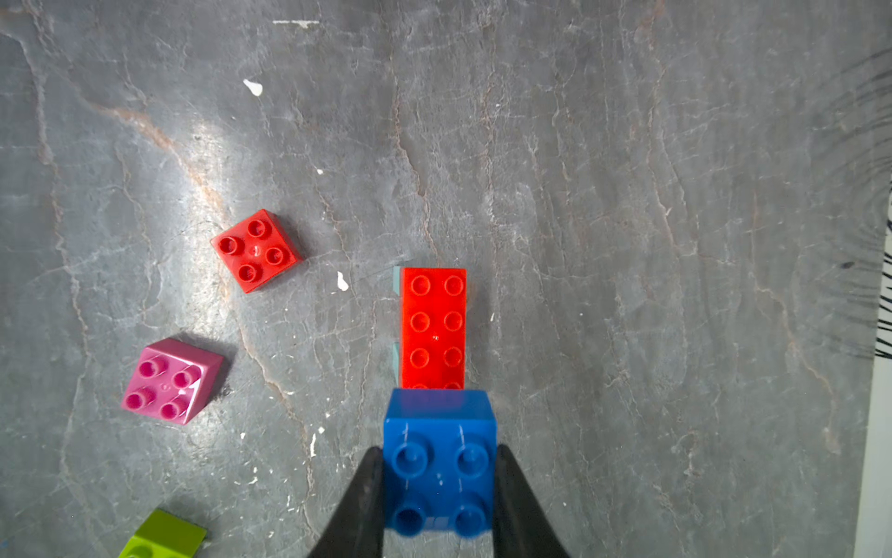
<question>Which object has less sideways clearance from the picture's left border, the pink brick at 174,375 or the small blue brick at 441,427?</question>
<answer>The pink brick.</answer>
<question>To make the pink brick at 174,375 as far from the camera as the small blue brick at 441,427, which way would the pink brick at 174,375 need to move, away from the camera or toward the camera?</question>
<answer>Toward the camera.</answer>
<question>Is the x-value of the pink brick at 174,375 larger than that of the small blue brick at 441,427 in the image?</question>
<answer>No.</answer>
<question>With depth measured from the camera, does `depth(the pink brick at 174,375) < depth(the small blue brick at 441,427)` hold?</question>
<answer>No.</answer>
